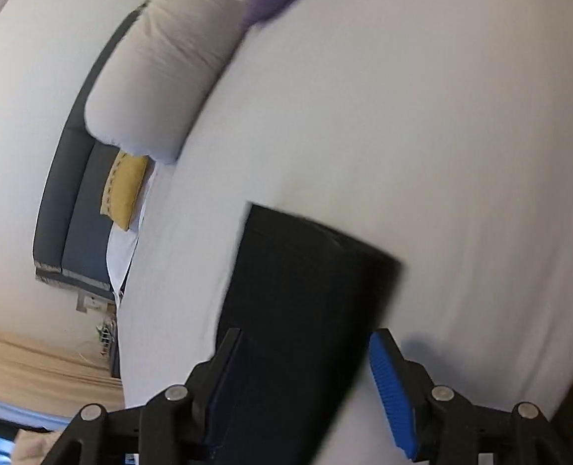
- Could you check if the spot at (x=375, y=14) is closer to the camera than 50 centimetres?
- yep
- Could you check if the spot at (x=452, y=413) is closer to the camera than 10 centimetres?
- yep
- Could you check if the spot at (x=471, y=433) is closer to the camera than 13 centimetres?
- yep
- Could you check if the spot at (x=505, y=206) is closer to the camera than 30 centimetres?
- yep
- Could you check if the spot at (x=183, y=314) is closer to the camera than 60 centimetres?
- yep
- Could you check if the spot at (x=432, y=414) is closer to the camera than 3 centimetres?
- nope
